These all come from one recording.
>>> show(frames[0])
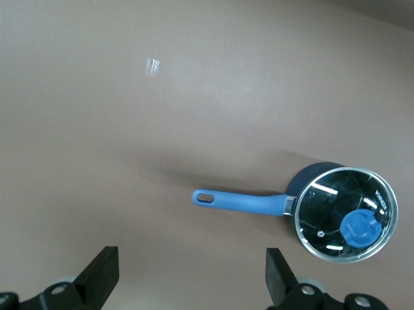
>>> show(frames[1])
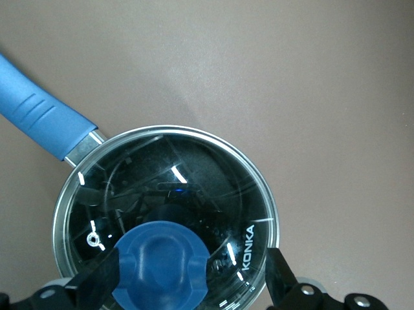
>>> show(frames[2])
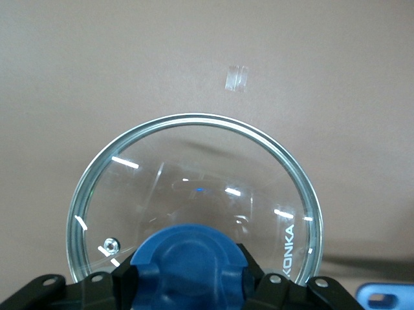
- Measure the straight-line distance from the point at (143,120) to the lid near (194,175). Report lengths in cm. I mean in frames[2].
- 9.0 cm
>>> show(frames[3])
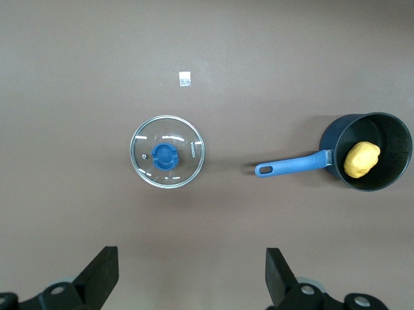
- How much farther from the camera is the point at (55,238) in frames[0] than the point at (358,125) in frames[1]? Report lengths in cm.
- 25.6 cm
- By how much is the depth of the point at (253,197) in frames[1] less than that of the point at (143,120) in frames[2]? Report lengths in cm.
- 10.0 cm
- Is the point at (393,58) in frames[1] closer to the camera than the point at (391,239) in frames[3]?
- Yes
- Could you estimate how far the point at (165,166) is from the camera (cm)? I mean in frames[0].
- 50.4 cm
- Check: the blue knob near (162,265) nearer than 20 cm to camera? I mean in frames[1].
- Yes
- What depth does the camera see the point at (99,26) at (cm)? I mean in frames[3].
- 52.8 cm
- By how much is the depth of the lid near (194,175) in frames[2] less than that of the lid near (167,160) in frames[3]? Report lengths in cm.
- 24.8 cm
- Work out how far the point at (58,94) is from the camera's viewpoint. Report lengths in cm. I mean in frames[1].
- 25.7 cm
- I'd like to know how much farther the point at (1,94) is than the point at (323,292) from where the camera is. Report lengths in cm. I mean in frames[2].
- 19.4 cm
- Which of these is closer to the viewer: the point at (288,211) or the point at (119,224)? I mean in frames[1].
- The point at (119,224)
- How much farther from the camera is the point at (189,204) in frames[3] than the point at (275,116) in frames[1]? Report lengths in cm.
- 34.1 cm
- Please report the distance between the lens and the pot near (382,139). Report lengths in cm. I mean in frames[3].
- 57.6 cm
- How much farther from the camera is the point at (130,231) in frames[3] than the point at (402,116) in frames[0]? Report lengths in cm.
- 15.0 cm
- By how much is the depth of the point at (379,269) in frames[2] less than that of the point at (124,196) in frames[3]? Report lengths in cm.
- 28.1 cm
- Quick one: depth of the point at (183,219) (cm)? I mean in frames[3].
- 62.2 cm
